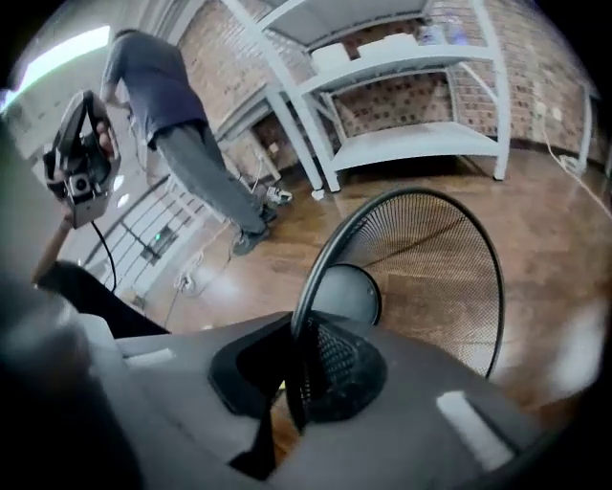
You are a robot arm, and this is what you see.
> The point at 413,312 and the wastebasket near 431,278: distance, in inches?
~4.1 in
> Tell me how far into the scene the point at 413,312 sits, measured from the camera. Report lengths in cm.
~26.7 cm
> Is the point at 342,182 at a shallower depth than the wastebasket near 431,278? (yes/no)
No
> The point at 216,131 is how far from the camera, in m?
~0.833 m
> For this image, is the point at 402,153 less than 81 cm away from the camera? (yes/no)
Yes
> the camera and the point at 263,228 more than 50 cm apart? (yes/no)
Yes
